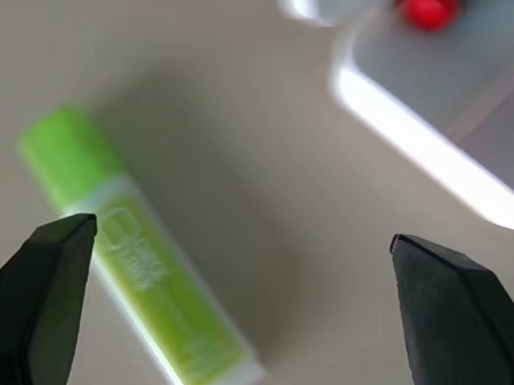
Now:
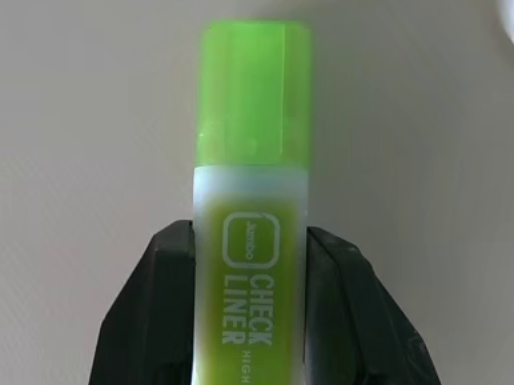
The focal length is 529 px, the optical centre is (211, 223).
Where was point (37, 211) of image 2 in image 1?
hidden
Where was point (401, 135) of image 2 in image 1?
[288, 174]
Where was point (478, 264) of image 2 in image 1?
[359, 253]
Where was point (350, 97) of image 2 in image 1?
[249, 155]
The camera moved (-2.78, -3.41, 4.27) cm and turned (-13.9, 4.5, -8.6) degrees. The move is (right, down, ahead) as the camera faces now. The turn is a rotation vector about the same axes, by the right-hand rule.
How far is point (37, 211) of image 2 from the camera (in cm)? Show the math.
Match in image 1: hidden, so can't triangulate
Depth by eye ≈ 13.4 cm
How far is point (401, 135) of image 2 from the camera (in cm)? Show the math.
Match in image 1: (288, 174)
Lens distortion: small
With the camera's turn undone = (288, 174) rotated by (13.9, -4.5, 8.6) degrees = (265, 50)
Parallax in x = 265 − 401 = -136 px
Pixels from centre = 265 − 211 = 54 px
Depth = (focal length × move right − pixels from centre × move ahead) ÷ parallax = (529 × (-2.78) − 54 × 4.27) ÷ (-136) = (-1470.62 − 230.58) ÷ (-136) = -1701.2 ÷ (-136) = 12.5 cm
